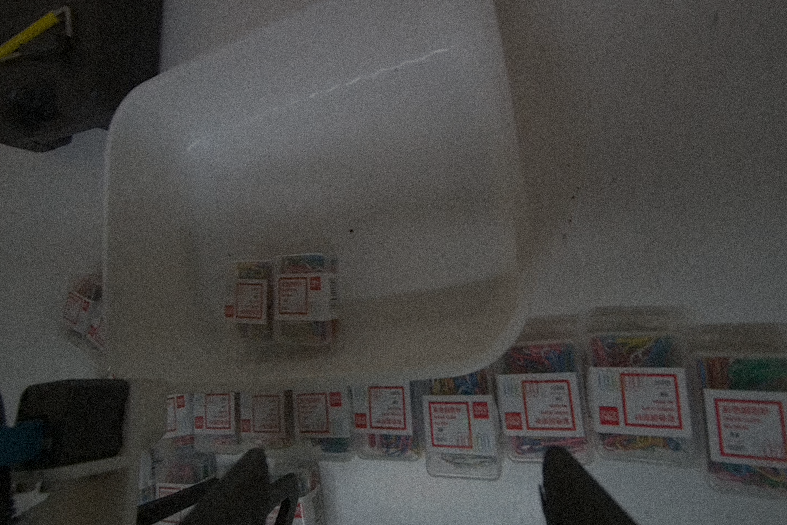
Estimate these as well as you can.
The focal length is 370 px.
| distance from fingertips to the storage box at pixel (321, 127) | 29.5 centimeters |
